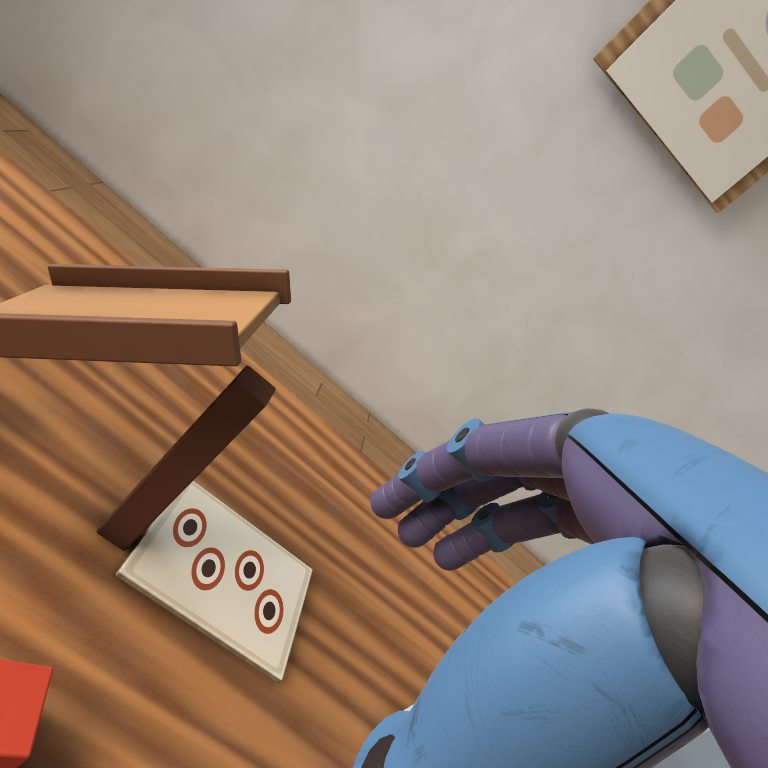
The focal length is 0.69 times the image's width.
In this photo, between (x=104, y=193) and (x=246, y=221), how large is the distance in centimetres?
60.2

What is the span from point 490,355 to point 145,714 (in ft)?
7.556

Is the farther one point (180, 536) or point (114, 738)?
point (180, 536)

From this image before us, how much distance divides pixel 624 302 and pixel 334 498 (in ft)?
6.800

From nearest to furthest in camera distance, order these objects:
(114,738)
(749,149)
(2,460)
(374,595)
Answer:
(114,738), (2,460), (374,595), (749,149)

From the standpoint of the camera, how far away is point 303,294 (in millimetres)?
2519

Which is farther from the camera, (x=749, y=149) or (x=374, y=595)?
(x=749, y=149)

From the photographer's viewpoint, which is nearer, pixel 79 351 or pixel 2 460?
pixel 79 351

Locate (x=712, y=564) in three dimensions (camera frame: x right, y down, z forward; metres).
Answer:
(0.045, 0.024, 0.073)

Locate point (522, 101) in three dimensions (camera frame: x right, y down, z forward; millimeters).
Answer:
(540, -1102, 2108)

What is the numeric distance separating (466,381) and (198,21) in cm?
186.5

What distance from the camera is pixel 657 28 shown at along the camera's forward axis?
1887 millimetres

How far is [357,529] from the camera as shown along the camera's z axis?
2.465ft

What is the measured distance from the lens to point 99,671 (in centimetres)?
40.3

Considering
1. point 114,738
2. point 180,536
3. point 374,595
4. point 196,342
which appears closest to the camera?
point 196,342

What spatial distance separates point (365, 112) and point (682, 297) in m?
1.573

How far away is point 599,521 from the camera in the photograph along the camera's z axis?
102 mm

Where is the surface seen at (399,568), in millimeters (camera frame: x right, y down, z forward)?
(22, 260, 761)

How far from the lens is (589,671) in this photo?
0.074 metres

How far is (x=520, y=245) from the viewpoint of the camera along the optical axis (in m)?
2.342

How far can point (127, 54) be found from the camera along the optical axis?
7.066 feet

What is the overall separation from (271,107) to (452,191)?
2.661 feet

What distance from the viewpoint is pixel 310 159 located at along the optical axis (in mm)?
2264
